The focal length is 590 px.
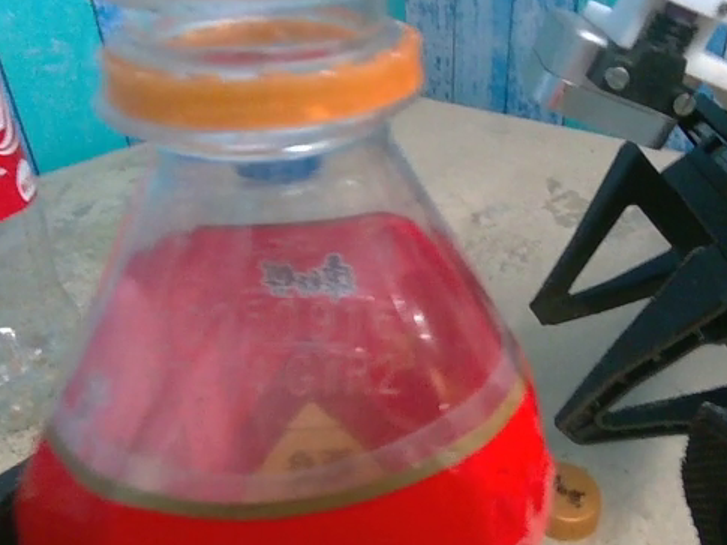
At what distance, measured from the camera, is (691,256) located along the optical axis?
15.6 centimetres

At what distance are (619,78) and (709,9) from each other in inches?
0.97

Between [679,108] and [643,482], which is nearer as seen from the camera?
[679,108]

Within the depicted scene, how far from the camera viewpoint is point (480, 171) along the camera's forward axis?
0.54 metres

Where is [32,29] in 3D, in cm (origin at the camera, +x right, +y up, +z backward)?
(-29.5, 21.8, -52.9)

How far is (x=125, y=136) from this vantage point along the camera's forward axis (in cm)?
62.1

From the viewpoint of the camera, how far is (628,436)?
0.19 meters

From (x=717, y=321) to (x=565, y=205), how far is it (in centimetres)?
34.1

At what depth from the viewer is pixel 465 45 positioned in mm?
744

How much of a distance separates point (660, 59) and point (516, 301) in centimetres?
24.0

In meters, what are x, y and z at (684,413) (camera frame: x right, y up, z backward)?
(0.100, -0.044, -0.178)

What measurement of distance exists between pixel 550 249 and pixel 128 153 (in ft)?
1.40

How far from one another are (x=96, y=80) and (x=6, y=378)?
1.204 ft

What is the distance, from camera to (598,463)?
10.29 inches

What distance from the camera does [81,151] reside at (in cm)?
59.7

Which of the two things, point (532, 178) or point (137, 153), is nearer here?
point (532, 178)

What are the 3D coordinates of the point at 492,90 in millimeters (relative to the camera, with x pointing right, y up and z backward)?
(170, 240, -748)

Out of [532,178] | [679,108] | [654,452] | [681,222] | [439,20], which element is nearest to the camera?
[679,108]

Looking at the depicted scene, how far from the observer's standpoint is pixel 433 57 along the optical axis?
2.569 feet

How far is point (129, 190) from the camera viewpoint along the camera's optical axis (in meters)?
0.52

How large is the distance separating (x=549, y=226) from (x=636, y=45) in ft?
1.04

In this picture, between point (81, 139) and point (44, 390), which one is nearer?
point (44, 390)

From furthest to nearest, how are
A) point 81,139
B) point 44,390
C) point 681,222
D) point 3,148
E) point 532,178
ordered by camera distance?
1. point 81,139
2. point 532,178
3. point 44,390
4. point 3,148
5. point 681,222
